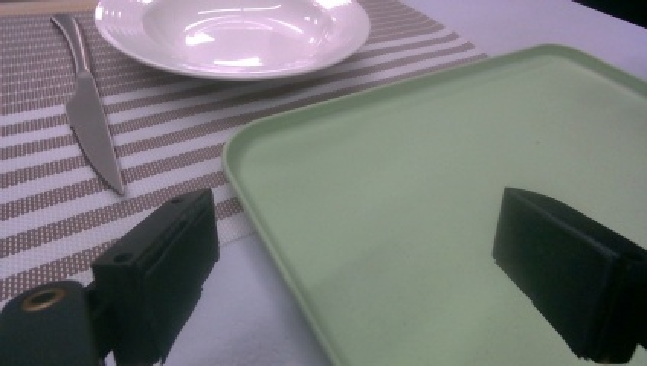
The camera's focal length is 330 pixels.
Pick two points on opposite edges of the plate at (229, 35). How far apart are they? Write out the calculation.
Actual size ≈ 17.8 cm
Edge pixels: (106, 40), (365, 40)
Size in the image = 365 − 106 = 259 px
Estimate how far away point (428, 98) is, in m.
0.26
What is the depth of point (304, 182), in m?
0.19
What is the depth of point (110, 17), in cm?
24.0
